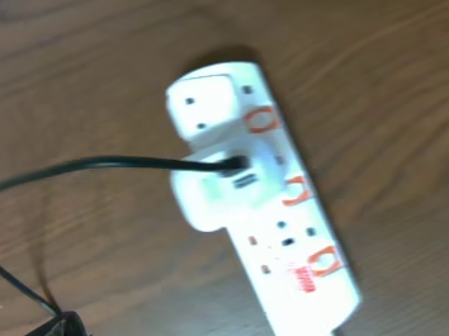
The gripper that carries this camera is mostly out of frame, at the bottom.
[request] If the jaws kept going straight ahead, would they pass within 0.03 m of the white adapter block?
[reply] no
[request] find the forward offset of the white adapter block from the fingertips along the tool axis
Use meters. Roughly is fine. Leave out the unit.
[reply] 0.16
